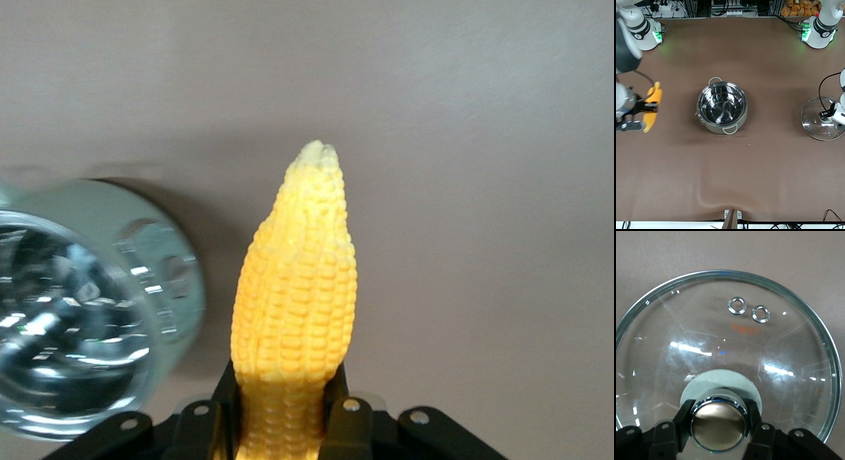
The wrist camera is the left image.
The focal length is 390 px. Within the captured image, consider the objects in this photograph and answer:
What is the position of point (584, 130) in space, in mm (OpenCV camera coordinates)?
(268, -96, 370)

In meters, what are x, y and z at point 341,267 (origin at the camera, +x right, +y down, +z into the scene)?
(0.012, 0.013, 0.135)

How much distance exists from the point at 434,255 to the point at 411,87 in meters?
0.176

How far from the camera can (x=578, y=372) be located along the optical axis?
448mm

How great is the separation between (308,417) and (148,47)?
0.388 meters

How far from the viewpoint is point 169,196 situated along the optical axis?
43.4 centimetres

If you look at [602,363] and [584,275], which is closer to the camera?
[584,275]

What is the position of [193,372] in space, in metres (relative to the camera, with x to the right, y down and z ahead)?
(-0.146, 0.184, 0.507)

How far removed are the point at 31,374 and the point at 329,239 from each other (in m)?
0.438

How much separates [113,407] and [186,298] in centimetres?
13.0

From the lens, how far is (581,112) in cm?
36.5

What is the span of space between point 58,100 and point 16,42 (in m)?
0.064

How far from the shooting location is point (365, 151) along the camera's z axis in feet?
1.304

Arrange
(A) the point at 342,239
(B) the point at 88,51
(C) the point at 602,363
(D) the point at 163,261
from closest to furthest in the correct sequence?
(A) the point at 342,239 < (D) the point at 163,261 < (B) the point at 88,51 < (C) the point at 602,363

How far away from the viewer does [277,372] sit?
0.421 feet

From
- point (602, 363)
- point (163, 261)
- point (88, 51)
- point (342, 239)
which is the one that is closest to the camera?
point (342, 239)

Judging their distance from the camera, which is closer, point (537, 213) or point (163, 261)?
point (163, 261)

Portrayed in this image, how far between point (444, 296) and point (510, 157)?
163 mm

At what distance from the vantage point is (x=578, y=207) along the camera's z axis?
0.392 meters

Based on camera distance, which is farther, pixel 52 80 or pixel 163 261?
pixel 52 80

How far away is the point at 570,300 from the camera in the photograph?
1.384ft

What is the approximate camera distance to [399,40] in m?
0.362

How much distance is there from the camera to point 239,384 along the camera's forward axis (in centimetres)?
13.6
